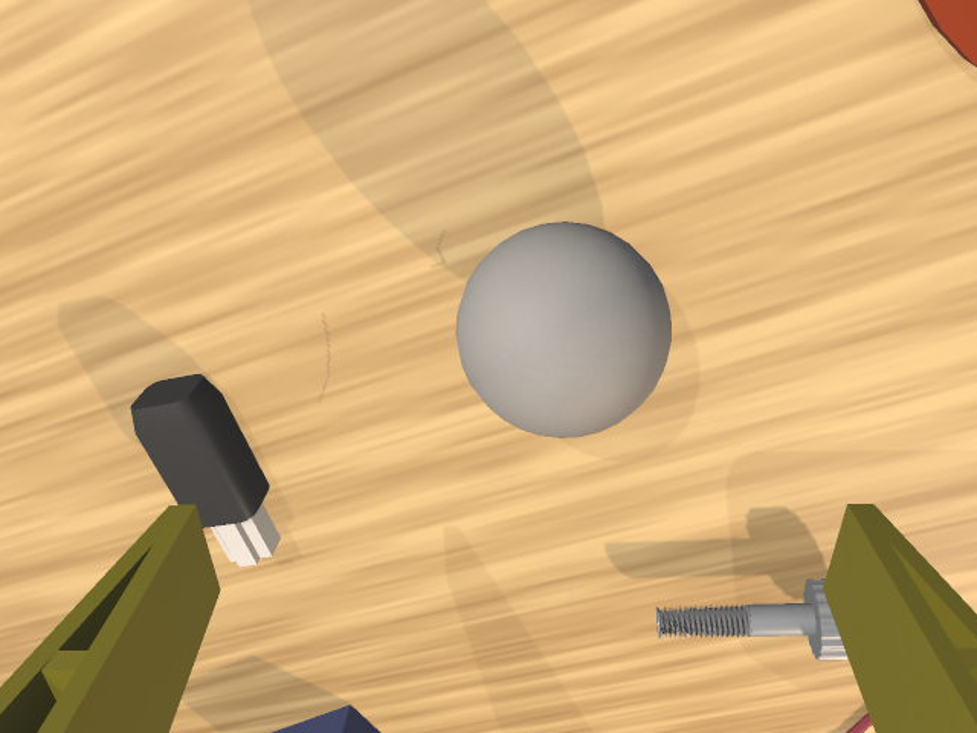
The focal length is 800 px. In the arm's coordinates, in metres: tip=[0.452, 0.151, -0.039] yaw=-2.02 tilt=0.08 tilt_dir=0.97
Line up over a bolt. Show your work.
Bolt: pixel (764, 622)
Going straight down, the gripper lands at: (534, 427)
Gap right in the image ~ 0.056 m
Gap up in the image ~ -0.073 m
Image right, in the arm's axes = (cos(yaw), sin(yaw)) = (cos(-2.02), sin(-2.02)) = (-0.434, -0.901)
Image up, in the arm's axes = (-sin(yaw), cos(yaw)) = (0.901, -0.434)
Move = gap right * image right + gap up * image up = 0.056 * (-0.434, -0.901) + (-0.073) * (0.901, -0.434) = (-0.090, -0.019) m
New position = tip + move = (0.452, 0.151) + (-0.090, -0.019) = (0.362, 0.132) m
Distance to move = sqrt((-0.090)**2 + (-0.019)**2) = 0.092 m
Lined up to begin with (within 0.02 m)? 0.092 >= 0.02, so no
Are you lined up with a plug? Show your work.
Plug: pixel (206, 463)
Going straight down, the gripper lands at: (534, 427)
Gap right in the image ~ -0.075 m
Gap up in the image ~ -0.029 m
Image right, in the arm's axes = (cos(yaw), sin(yaw)) = (cos(-2.02), sin(-2.02)) = (-0.434, -0.901)
Image up, in the arm's axes = (-sin(yaw), cos(yaw)) = (0.901, -0.434)
Move = gap right * image right + gap up * image up = -0.075 * (-0.434, -0.901) + (-0.029) * (0.901, -0.434) = (0.006, 0.080) m
New position = tip + move = (0.452, 0.151) + (0.006, 0.080) = (0.458, 0.231) m
Distance to move = sqrt(0.006**2 + 0.080**2) = 0.080 m
Lined up (within 0.02 m)? 0.080 >= 0.02, so no
